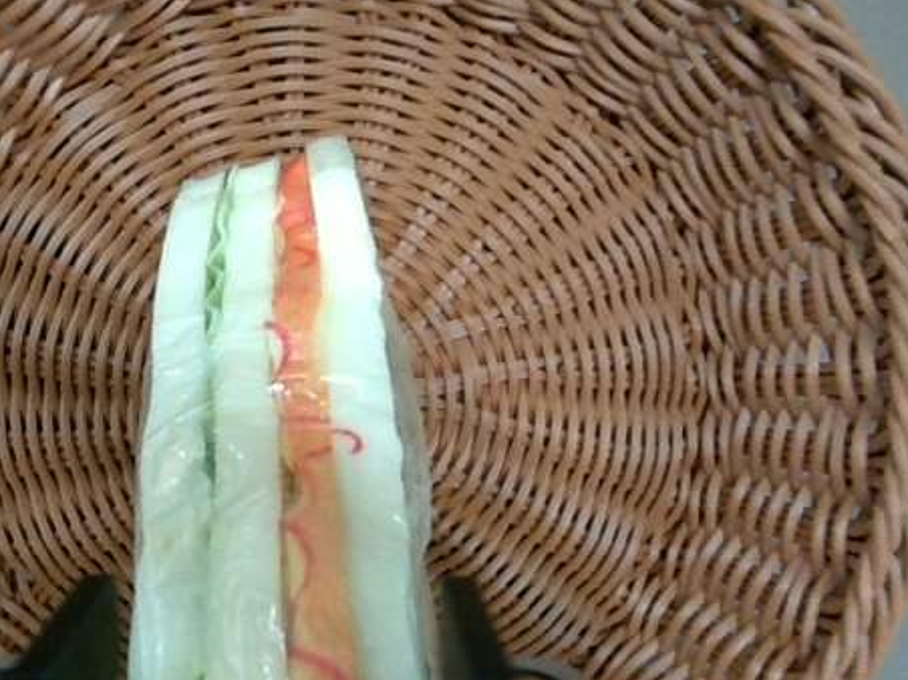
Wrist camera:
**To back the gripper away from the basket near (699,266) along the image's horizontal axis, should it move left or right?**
left

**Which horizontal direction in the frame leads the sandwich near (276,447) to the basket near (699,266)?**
right

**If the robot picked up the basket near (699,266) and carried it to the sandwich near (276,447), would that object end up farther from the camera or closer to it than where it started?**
closer

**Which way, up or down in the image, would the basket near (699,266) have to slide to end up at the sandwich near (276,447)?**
down

